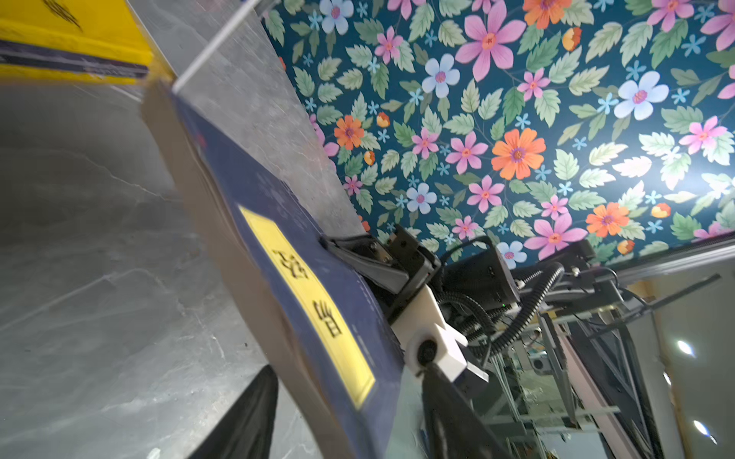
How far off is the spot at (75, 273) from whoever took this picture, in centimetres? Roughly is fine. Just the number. 19
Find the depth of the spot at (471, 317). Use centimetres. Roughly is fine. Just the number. 28
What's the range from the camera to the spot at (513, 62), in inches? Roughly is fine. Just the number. 23
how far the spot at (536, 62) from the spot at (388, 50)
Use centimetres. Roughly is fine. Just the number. 34
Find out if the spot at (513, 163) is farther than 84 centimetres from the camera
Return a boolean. false
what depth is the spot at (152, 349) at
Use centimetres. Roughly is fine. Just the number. 22
